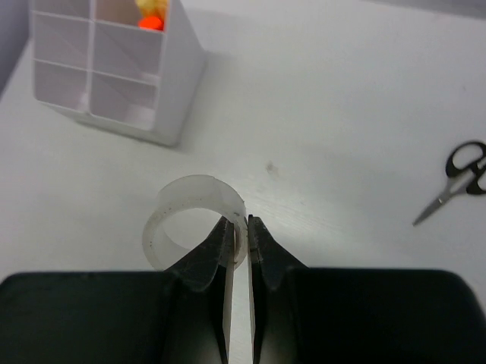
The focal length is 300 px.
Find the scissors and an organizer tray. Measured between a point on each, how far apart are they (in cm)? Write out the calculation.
Scissors: at (456, 178), depth ≈ 32.7 cm
Organizer tray: at (115, 84), depth ≈ 37.8 cm
Gap in the image plane ≈ 41.5 cm
Depth gap = 37.8 - 32.7 = 5.1 cm
Straight-line distance = √(gap in the image plane² + depth gap²) = √(41.5² + 5.1²) = 41.8 cm
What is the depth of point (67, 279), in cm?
3.4
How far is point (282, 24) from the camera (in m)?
0.414
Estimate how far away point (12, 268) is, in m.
0.431
